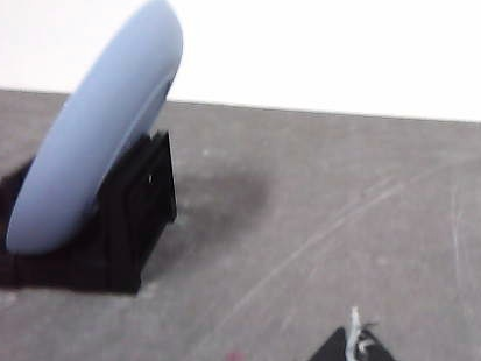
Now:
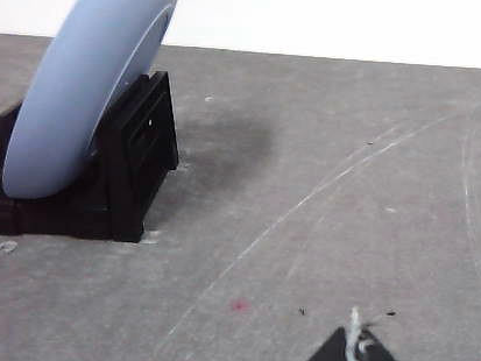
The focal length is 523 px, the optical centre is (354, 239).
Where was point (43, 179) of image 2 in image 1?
[46, 236]
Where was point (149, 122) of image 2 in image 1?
[149, 179]
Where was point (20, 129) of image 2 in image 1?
[29, 187]
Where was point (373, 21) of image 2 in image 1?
[365, 78]
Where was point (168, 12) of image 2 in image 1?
[169, 79]
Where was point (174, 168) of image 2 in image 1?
[172, 221]
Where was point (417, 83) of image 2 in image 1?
[408, 136]
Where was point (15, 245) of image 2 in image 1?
[15, 300]
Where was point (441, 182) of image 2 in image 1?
[432, 232]
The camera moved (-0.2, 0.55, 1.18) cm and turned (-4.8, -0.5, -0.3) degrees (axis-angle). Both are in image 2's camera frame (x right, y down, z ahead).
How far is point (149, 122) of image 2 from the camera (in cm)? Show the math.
In image 1: (149, 179)
Lens distortion: small
Without the rotation = (149, 179) rotated by (4.8, 0.5, 0.3) degrees = (152, 133)
Shift in y = 133 - 122 = 11 px
Pixels from centre = 133 - 239 = -106 px
Depth = (focal length × move down - pixels from centre × move ahead) / shift = (523 × 0.55 - (-106) × 1.18) / 11 = (287.65 - (-125.08)) / 11 = 412.73 / 11 = 37.5 cm
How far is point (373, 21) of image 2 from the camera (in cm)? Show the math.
In image 1: (365, 78)
Lens distortion: small
Without the rotation = (365, 78) rotated by (4.8, 0.5, 0.3) degrees = (371, 29)
Shift in y = 29 - 21 = 8 px, too small to triangulate
Depth by eye ≈ 71.9 cm
